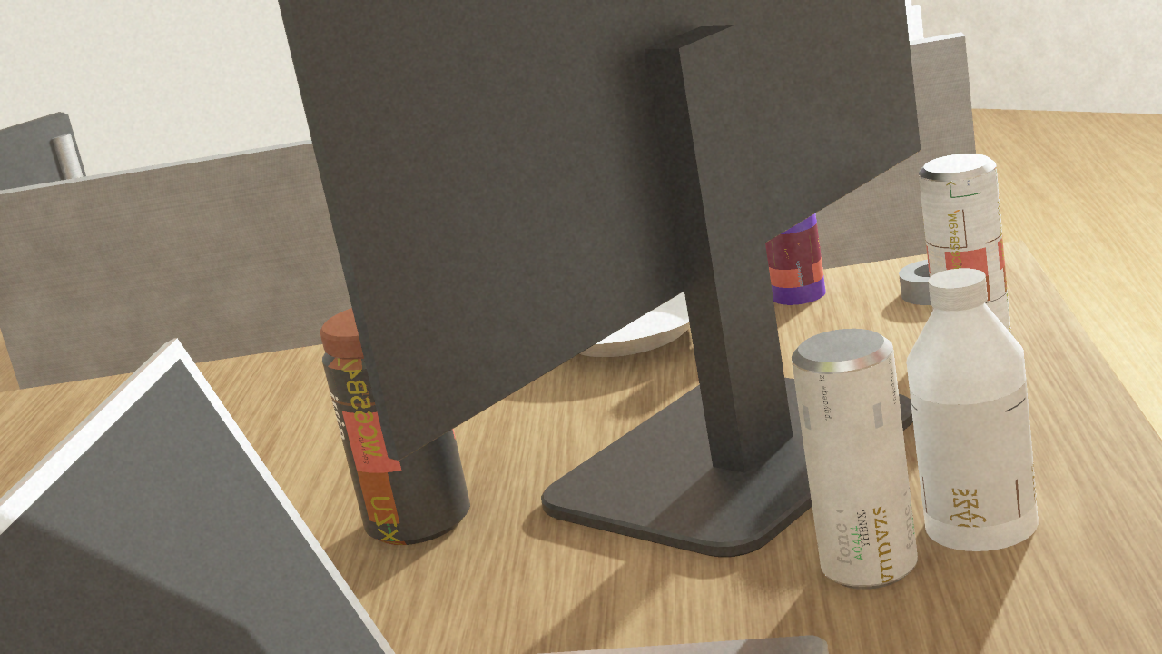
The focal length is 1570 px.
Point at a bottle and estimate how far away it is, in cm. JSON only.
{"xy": [971, 421], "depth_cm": 83.5}
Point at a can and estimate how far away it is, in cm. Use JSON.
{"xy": [965, 222], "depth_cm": 108.2}
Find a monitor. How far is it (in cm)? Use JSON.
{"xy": [597, 216], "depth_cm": 89.2}
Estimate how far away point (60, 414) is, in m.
1.340
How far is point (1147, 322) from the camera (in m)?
2.991
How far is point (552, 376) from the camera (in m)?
1.220
